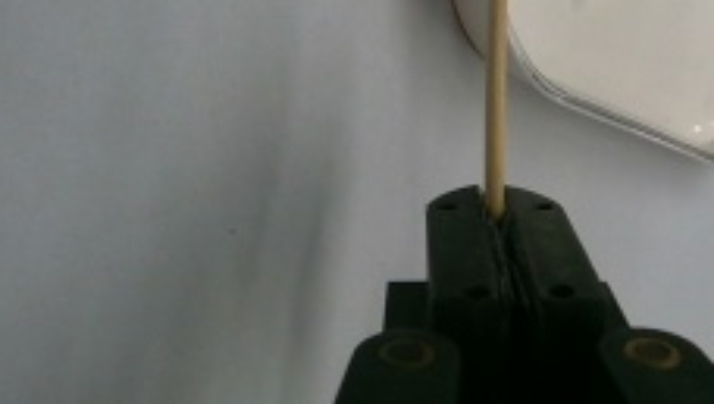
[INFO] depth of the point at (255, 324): 12.0 cm.
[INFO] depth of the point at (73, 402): 10.3 cm.
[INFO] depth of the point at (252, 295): 11.9 cm.
